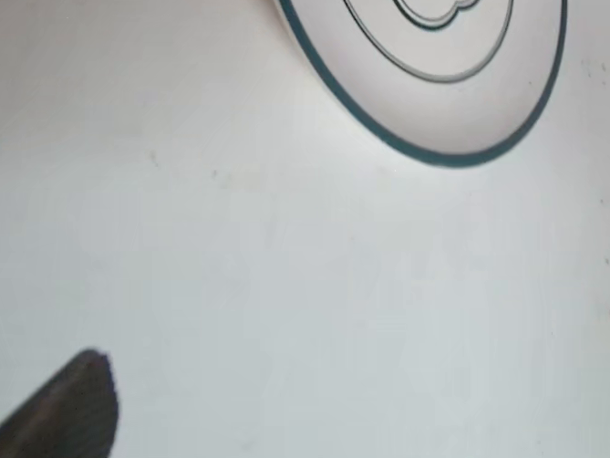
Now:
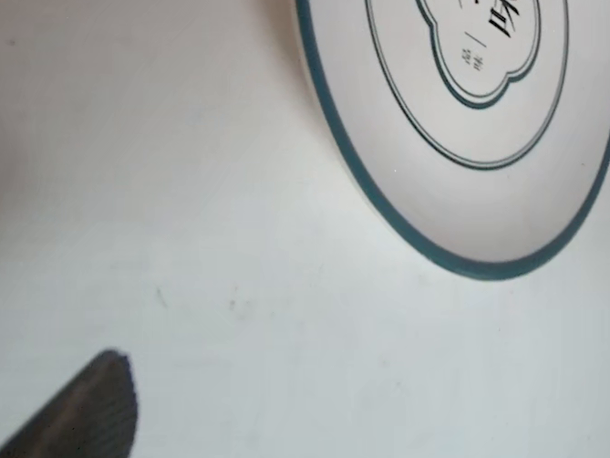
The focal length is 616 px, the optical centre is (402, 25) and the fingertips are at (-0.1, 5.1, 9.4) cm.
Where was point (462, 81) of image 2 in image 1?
[414, 6]
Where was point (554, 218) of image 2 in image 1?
[506, 123]
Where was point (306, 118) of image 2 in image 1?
[273, 29]
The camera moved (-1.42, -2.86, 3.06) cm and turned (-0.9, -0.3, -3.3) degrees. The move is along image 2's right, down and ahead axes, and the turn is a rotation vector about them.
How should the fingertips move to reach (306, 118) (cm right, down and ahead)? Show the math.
In image 1: (273, 29)
Lens distortion: small
Without the rotation = (273, 29) rotated by (0.9, 0.3, 3.3) degrees = (277, 12)
Parallax in y = 12 - 118 = -106 px
Pixels from centre = 12 - 25 = -13 px
Depth = (focal length · move down - pixels from centre · move ahead) / parallax = (616 · (-2.86) - (-13) · 3.06) / (-106) = (-1761.76 - (-39.78)) / (-106) = -1721.98 / (-106) = 16.2 cm
Right of the camera = (x - centre x) · depth / focal length = (306 - 402) · 16.2 / 616 = -2.5 cm
Down from the camera = (y - centre y) · depth / focal length = (118 - 25) · 16.2 / 616 = 2.4 cm
From the fingertips = (right, down, depth) - fingertips = (-2.5, 2.4, 16.2) - (-0.1, 5.1, 9.4) = (-2.4, -2.7, 6.8) cm
Is that point where the fingertips would close? no
